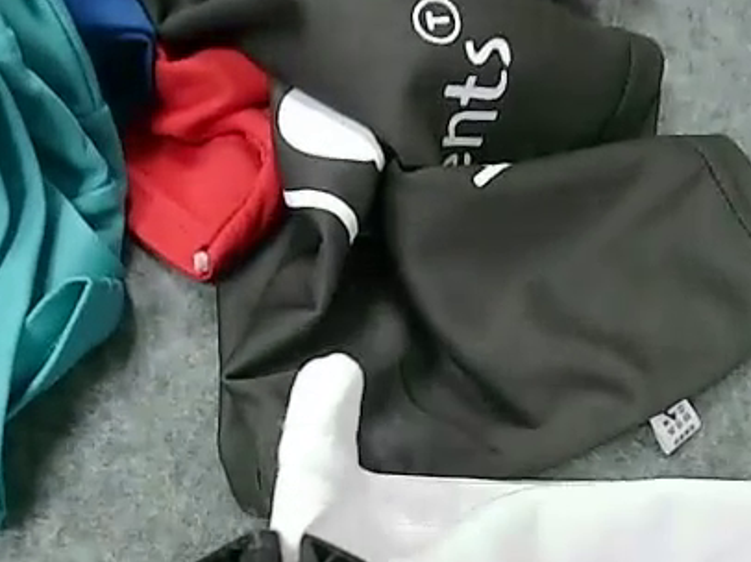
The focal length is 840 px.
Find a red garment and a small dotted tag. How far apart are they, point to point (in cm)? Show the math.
Red garment: at (204, 183), depth: about 25.1 cm
Small dotted tag: at (677, 424), depth: about 24.0 cm
Offset in the image plane: about 15.4 cm
Depth offset = 25.1 - 24.0 = 1.1 cm
Total distance = sqrt(offset in the image plane^2 + depth offset^2) = sqrt(15.4^2 + 1.1^2) = 15.4 cm
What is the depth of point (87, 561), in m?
0.220
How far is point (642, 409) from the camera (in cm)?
24.0
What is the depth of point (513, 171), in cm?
23.2
